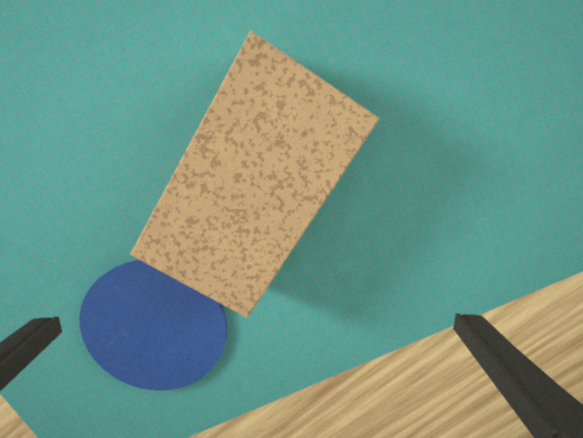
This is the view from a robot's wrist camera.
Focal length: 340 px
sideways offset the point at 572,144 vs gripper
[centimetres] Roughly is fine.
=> right 16 centimeters
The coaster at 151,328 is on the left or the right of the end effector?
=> left
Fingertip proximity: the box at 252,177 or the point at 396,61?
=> the box
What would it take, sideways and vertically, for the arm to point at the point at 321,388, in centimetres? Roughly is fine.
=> right 3 centimeters, then down 12 centimeters
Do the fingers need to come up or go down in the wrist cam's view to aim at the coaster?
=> down
